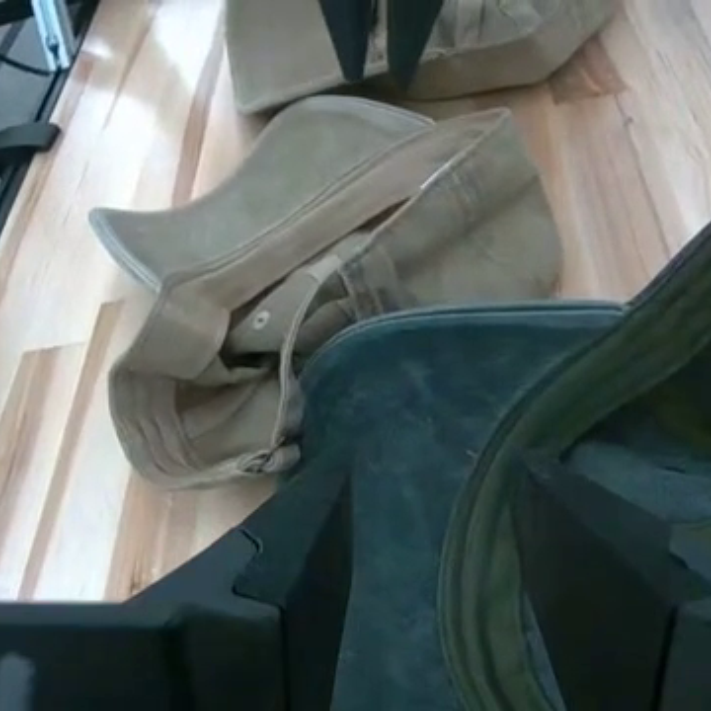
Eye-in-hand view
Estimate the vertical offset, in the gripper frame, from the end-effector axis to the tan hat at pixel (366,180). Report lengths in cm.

up: 2.6 cm

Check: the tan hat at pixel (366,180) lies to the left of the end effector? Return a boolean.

true

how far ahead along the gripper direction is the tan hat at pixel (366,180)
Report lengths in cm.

about 24.8 cm

